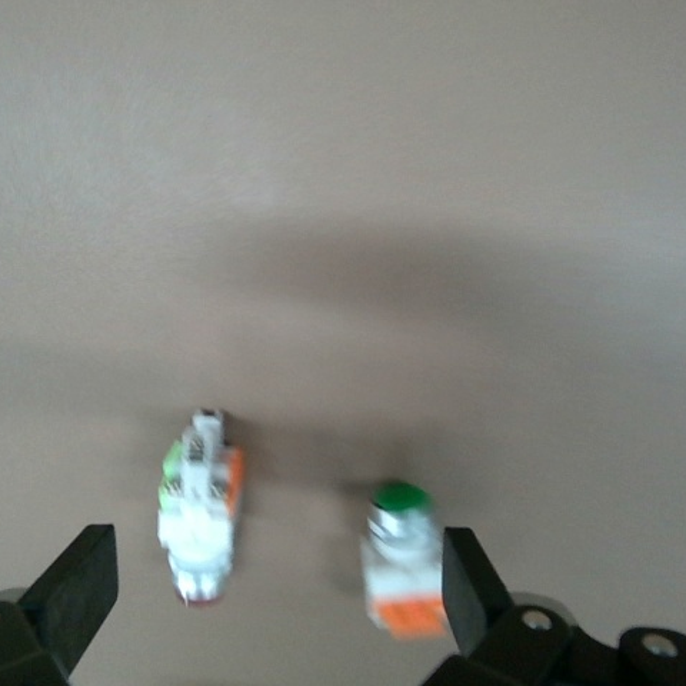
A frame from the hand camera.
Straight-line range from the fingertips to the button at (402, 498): 105 millimeters.
